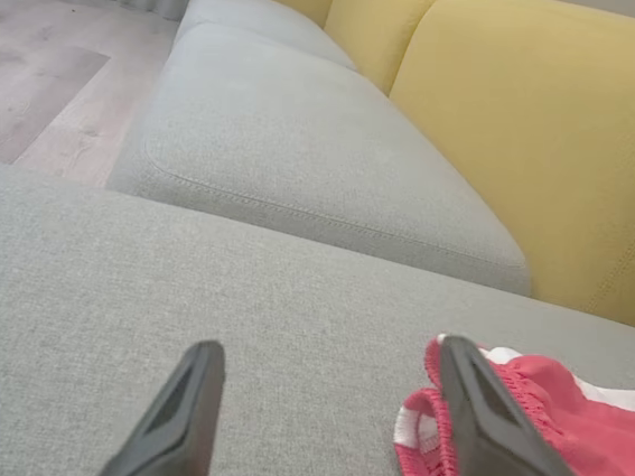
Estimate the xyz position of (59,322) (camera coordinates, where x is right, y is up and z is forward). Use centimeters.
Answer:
(-13.1, -4.3, 27.6)

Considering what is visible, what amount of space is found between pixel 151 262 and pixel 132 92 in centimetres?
175.3

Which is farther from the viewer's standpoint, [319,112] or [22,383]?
[319,112]

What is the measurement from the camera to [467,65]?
4.028ft

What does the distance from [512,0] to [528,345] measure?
3.363 feet

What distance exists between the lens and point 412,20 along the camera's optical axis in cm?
167.0

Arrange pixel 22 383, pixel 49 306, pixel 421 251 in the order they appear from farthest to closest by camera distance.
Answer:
pixel 421 251
pixel 49 306
pixel 22 383

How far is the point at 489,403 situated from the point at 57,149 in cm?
145.1

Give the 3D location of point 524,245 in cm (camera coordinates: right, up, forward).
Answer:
(32.4, -1.3, 85.4)

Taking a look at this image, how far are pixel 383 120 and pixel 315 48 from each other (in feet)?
2.617

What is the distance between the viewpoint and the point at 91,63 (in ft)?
6.956

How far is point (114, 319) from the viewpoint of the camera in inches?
11.41

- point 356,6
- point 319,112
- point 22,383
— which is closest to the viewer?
point 22,383

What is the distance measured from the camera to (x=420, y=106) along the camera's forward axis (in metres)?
1.420

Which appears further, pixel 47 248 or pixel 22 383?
pixel 47 248

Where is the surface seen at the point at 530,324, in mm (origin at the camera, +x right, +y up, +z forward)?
(182, -74, 458)

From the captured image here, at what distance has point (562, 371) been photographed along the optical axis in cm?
28.3

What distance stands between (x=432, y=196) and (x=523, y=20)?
536 mm

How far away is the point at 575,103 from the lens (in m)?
0.849

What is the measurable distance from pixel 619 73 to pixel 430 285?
52.9 centimetres

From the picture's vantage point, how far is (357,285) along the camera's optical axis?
0.420 metres

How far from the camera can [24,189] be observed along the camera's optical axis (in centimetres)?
40.3

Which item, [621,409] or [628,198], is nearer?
[621,409]
